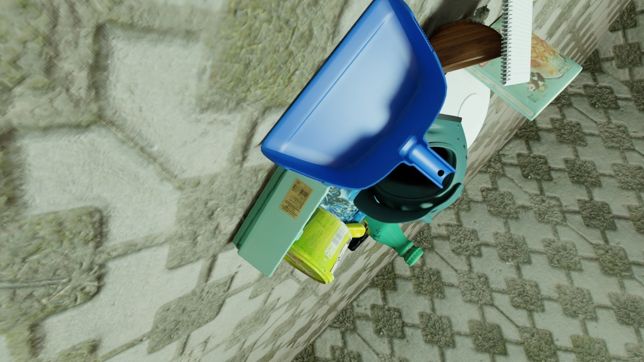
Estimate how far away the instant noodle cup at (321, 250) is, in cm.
81.8
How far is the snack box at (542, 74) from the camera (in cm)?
93.3
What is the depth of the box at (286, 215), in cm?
70.4
